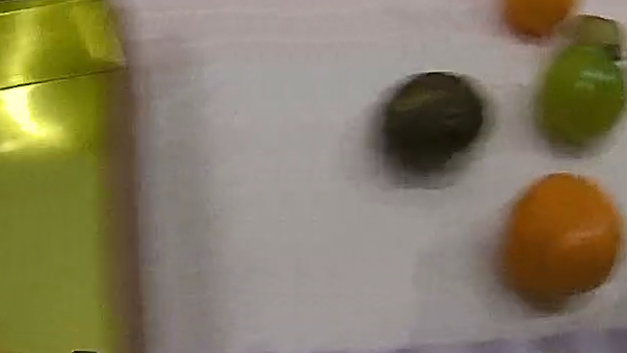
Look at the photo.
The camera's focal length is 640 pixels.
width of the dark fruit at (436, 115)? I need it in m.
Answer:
about 0.038 m
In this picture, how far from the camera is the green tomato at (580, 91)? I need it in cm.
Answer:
about 21.0 cm
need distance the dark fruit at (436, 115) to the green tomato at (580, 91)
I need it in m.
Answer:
about 0.057 m
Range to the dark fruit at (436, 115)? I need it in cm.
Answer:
about 20.1 cm
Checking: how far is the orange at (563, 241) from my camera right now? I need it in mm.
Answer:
about 177 mm
